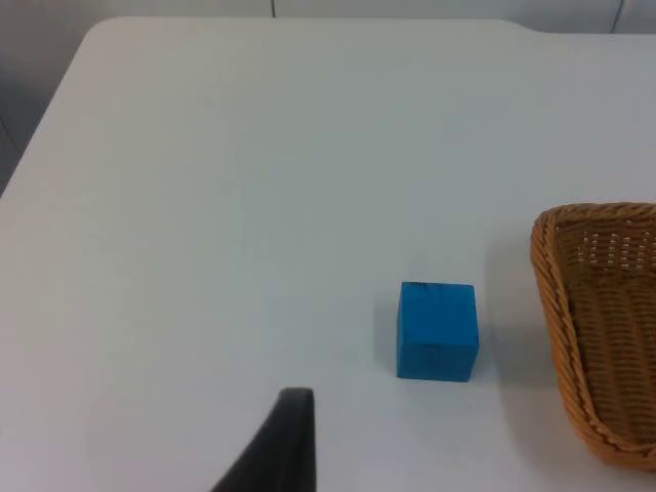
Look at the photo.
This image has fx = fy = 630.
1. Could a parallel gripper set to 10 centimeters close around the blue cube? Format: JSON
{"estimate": true}
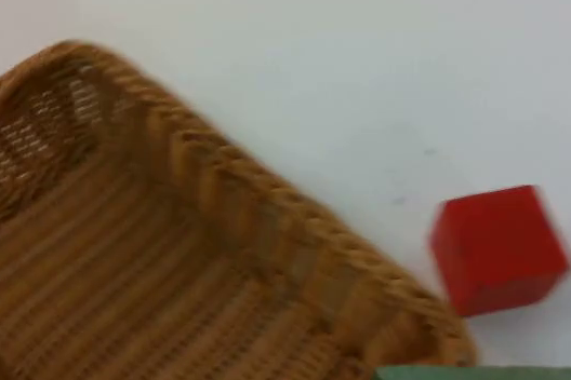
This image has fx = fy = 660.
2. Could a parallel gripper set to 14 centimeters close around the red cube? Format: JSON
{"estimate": true}
